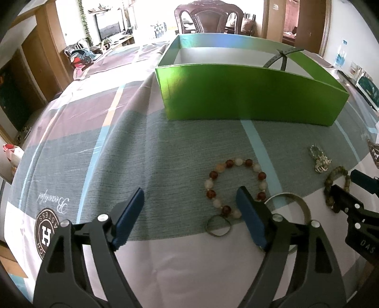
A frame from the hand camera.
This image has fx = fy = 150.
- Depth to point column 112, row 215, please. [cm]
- 7.4 centimeters
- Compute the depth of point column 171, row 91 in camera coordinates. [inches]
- 5.6 inches
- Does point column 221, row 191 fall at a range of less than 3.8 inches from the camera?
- no
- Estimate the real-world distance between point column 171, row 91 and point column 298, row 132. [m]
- 0.171 meters
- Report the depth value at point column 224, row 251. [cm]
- 9.4 centimeters
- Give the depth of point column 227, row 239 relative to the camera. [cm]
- 10.0 centimeters
